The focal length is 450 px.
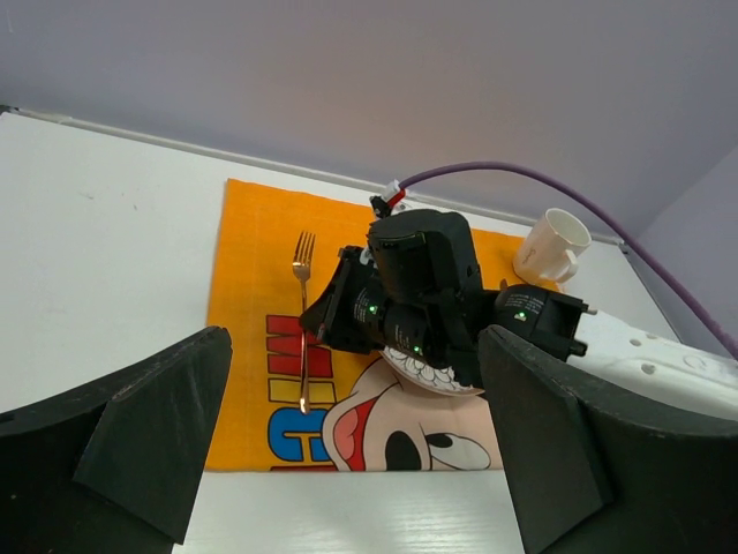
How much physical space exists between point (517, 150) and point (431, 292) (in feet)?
1.797

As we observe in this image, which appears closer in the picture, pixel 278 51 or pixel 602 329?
pixel 602 329

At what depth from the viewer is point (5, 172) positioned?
20.62 inches

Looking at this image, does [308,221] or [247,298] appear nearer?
[247,298]

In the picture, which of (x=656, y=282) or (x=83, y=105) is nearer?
(x=83, y=105)

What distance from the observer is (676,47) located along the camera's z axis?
0.667 m

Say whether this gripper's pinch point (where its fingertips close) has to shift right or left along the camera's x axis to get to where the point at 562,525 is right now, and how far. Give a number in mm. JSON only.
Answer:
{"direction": "right", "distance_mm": 43}

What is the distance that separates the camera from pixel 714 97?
0.742 meters

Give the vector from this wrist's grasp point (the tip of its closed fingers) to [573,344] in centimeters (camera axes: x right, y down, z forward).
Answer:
(13.6, 2.3, 14.2)

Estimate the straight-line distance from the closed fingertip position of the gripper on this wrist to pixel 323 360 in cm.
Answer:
37.3

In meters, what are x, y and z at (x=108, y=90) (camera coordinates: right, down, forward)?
(-0.363, -0.266, 0.615)

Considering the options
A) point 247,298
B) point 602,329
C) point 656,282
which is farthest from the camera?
point 656,282

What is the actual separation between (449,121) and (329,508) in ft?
1.905

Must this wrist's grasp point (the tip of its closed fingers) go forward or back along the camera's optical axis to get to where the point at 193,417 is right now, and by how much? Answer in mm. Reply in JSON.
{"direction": "back", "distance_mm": 30}

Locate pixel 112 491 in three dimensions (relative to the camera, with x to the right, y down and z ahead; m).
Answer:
(-0.049, 0.039, 0.083)

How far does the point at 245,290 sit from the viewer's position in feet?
1.757

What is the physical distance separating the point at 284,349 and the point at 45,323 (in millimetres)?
231

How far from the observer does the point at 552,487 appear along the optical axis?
9.2 cm

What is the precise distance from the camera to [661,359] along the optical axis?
0.273 meters

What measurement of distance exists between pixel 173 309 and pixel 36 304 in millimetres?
125

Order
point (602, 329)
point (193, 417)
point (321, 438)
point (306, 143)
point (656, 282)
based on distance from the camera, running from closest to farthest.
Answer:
point (193, 417)
point (602, 329)
point (321, 438)
point (306, 143)
point (656, 282)

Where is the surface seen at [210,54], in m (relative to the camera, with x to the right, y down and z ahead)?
(-0.216, -0.305, 0.597)

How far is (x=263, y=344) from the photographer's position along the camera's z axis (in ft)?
1.630

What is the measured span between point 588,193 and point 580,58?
0.289 m

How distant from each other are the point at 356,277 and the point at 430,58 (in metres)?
0.399

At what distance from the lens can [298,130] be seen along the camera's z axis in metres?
0.700

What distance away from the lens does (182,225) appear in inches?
22.36
